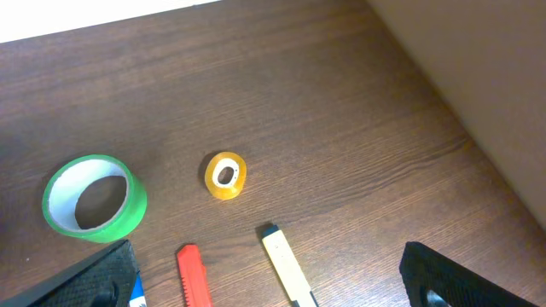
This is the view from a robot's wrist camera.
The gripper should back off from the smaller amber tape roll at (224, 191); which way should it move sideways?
Right.
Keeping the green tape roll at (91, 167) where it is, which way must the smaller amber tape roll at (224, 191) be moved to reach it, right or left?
Left.
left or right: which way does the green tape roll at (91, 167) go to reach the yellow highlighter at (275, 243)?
Right.
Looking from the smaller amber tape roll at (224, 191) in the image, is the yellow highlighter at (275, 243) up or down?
Down.
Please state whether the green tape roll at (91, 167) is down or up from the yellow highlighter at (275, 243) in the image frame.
Up.
